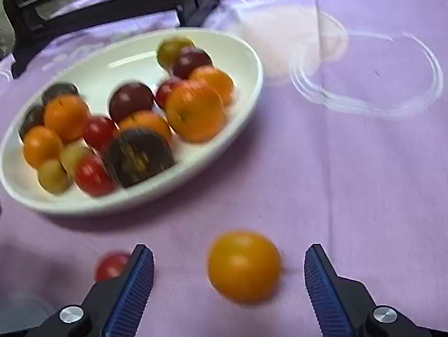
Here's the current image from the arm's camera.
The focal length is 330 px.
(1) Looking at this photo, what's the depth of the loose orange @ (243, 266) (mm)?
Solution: 152 mm
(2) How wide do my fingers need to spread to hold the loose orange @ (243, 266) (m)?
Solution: 0.039 m
